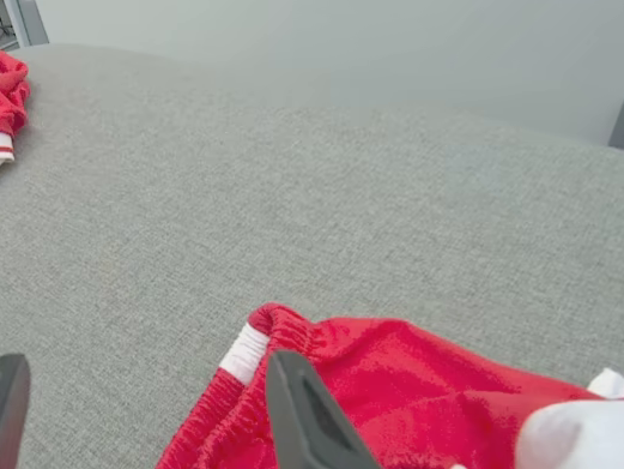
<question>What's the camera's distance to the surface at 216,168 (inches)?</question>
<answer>14.3 inches</answer>
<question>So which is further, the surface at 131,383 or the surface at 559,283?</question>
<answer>the surface at 559,283</answer>
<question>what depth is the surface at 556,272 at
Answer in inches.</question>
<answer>11.4 inches</answer>
